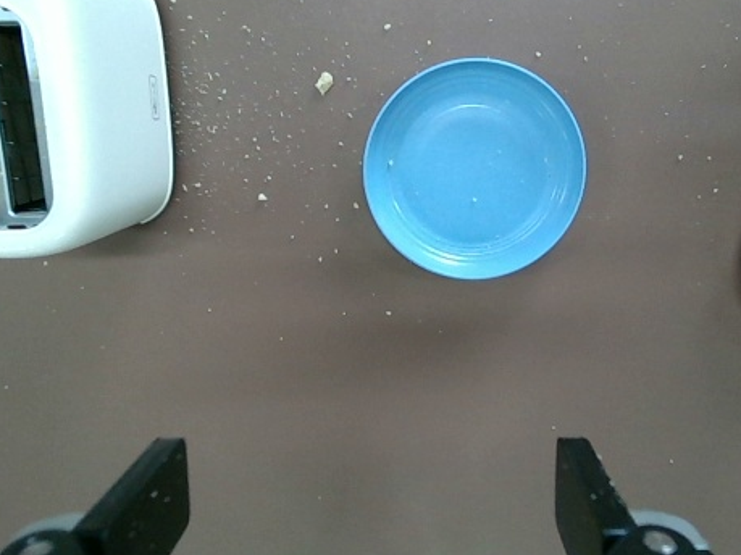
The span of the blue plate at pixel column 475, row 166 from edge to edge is 19.7 cm.
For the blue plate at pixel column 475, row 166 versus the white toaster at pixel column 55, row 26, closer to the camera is the white toaster.
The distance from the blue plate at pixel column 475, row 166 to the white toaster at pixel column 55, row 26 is 34.5 cm.
